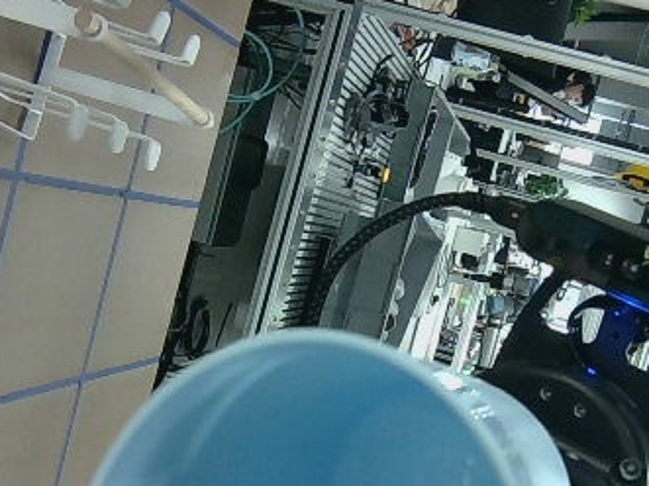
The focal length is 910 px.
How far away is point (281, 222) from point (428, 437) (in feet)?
5.75

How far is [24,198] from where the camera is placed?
37.09 inches

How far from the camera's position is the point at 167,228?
1.28 m

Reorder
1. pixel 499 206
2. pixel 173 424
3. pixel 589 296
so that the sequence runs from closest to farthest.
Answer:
1. pixel 173 424
2. pixel 589 296
3. pixel 499 206

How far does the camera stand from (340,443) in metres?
0.21

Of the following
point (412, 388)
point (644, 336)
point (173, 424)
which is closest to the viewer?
point (173, 424)

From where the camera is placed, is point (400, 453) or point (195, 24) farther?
point (195, 24)

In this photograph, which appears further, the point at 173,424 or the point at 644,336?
the point at 644,336

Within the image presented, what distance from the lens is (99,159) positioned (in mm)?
1061

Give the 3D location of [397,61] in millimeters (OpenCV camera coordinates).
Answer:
(186, -457, 2339)

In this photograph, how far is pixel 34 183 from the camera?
951mm

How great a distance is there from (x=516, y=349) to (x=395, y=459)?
0.10 metres

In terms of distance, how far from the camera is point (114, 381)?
124.7cm

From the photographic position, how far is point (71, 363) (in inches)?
44.22

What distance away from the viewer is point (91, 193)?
1062mm

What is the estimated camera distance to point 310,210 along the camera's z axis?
6.597ft

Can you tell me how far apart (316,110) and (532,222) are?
1659 mm

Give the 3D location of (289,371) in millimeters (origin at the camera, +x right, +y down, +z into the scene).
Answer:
(-7, 26, 182)

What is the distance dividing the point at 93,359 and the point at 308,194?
2.892 ft

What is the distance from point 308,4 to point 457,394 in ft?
6.21

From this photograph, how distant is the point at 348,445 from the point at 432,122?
2.50 m

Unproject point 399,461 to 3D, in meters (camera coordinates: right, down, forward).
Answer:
(0.017, 0.051, 0.210)

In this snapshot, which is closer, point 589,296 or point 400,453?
point 400,453
